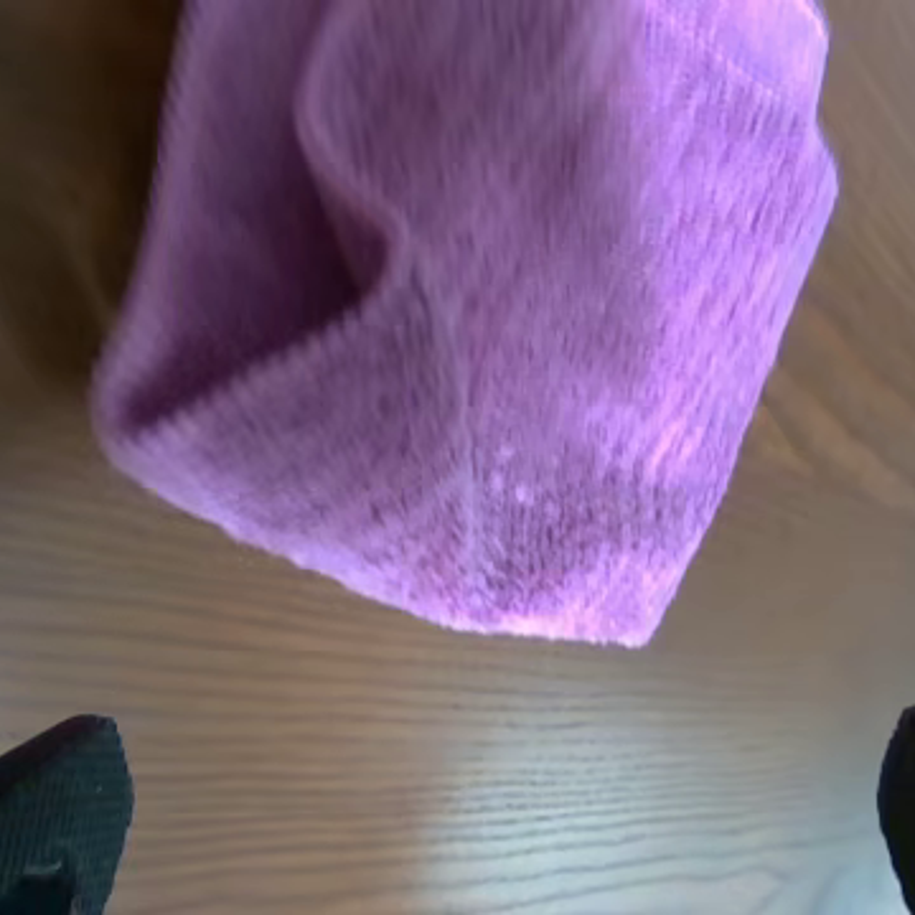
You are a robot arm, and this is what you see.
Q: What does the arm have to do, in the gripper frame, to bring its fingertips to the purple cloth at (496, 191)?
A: right 0.2 centimeters, up 5.0 centimeters, forward 8.5 centimeters
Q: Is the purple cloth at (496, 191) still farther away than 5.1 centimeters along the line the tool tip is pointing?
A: yes
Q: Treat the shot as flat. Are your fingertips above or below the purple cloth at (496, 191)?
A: below
